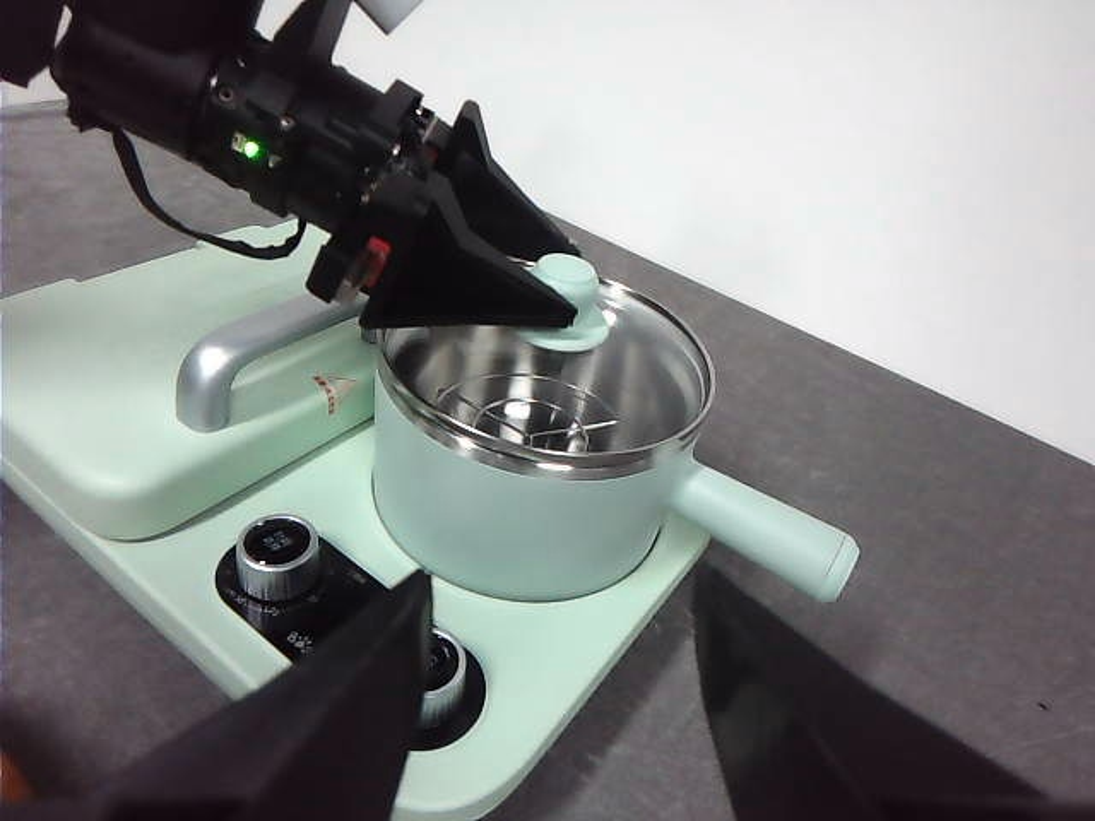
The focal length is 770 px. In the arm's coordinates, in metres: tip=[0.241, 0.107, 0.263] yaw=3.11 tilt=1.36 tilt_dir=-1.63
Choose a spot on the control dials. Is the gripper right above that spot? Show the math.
Control dials: at (276, 551)
Spot straight below the gripper: below the image
Gap right in the image ≈ -0.100 m
Gap up in the image ≈ 0.155 m
Image right, in the arm's axes = (cos(yaw), sin(yaw)) = (cos(3.11), sin(3.11)) = (-1.000, 0.032)
Image up, in the arm's axes = (-sin(yaw), cos(yaw)) = (-0.032, -1.000)
Move = gap right · image right + gap up · image up = -0.100 · (-1.000, 0.032) + 0.155 · (-0.032, -1.000) = (0.095, -0.158) m
New position = tip + move = (0.241, 0.107) + (0.095, -0.158) = (0.336, -0.051) m
Length of the move = √(0.095² + (-0.158)²) = 0.184 m
Lined up (within 0.02 m)? 0.184 ≥ 0.02, so no
